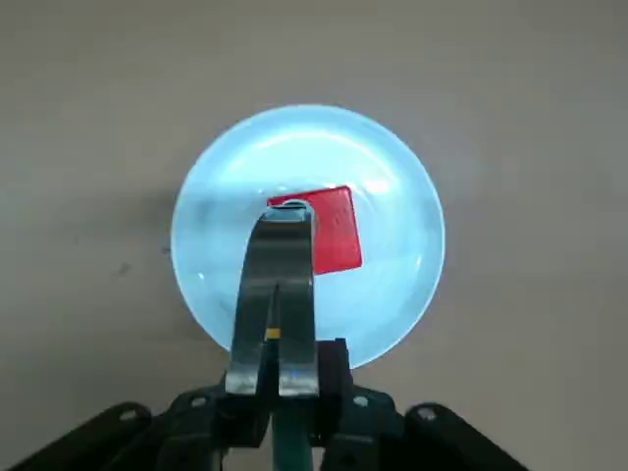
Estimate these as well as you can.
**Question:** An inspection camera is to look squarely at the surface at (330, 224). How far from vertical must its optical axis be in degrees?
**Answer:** 4°

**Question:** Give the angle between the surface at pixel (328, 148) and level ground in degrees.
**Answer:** 4°

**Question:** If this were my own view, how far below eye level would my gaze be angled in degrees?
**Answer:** 84°

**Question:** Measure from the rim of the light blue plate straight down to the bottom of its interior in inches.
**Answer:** 0.6 inches

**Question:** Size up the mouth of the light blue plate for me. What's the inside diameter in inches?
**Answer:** 7.1 inches

